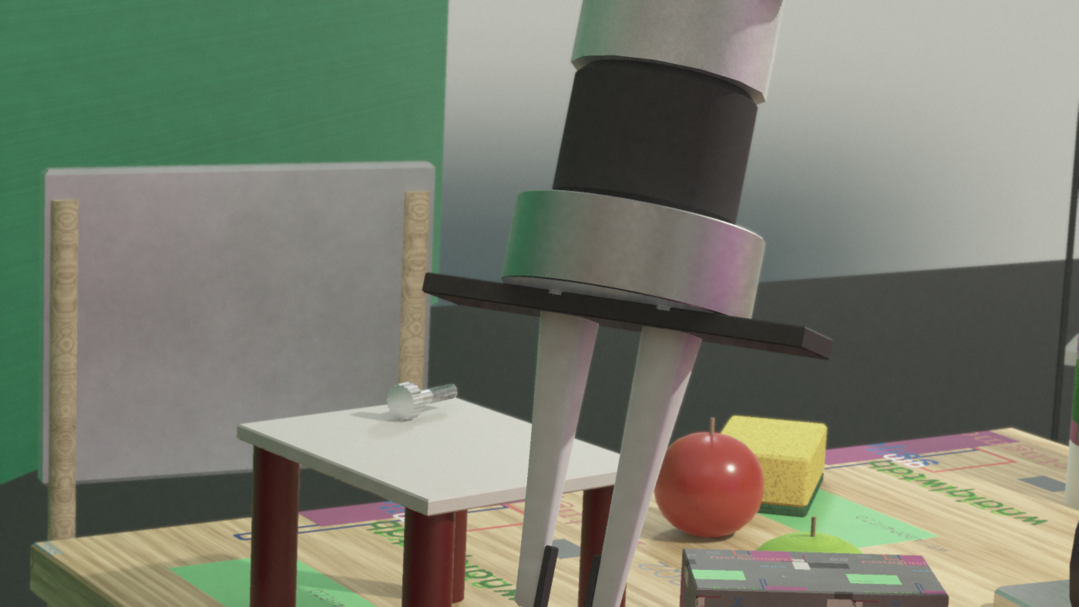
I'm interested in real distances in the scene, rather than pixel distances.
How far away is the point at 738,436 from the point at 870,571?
0.42m

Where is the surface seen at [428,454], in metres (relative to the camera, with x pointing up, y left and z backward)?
(-0.074, 0.055, -1.306)

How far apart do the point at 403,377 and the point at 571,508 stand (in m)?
1.24

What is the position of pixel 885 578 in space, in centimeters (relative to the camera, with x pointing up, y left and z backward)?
(-12.9, -16.2, -123.9)

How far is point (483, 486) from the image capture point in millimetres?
1250

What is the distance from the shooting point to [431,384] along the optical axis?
18.327 ft

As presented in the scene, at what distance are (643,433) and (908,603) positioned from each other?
1.685 ft

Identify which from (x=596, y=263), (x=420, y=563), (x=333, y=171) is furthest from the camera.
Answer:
(x=333, y=171)

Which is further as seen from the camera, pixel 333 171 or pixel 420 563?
pixel 333 171

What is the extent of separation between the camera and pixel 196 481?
4.74 metres

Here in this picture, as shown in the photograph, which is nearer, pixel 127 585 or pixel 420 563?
pixel 420 563

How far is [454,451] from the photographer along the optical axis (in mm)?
1313

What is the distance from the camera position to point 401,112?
6144mm

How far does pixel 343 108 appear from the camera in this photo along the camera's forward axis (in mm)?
5840

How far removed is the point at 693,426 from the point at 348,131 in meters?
1.11

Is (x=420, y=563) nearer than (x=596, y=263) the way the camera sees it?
No

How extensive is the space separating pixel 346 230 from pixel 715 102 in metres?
2.07

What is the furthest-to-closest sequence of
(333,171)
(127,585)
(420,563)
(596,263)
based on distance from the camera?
1. (333,171)
2. (127,585)
3. (420,563)
4. (596,263)

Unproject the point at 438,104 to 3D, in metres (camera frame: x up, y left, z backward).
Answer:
(0.477, 0.243, -6.341)

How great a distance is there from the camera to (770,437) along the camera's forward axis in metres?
1.66

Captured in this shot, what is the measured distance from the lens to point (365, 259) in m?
2.81

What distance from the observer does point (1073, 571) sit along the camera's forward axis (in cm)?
119.5

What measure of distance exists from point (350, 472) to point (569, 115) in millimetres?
550
